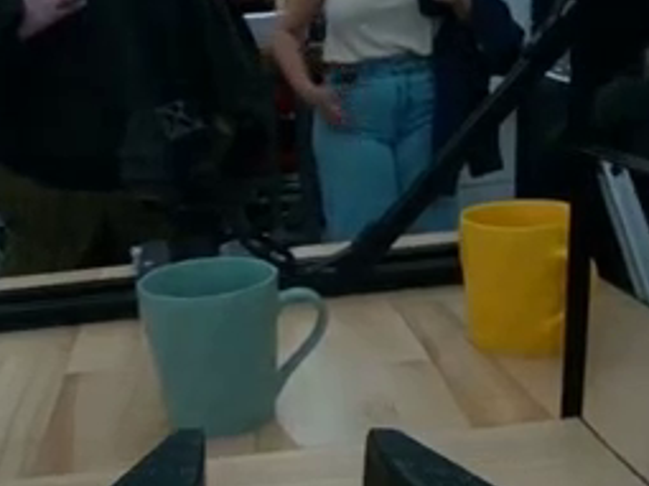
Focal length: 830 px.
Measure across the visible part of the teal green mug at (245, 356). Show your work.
Actual size ≈ 11.6 cm
Opposite edges: (218, 257), (264, 424)
Size in pixels = √((264 - 218)² + (424 - 257)²) = 173 px
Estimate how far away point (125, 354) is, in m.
0.725
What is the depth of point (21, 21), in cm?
113.5
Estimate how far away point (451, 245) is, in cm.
86.9
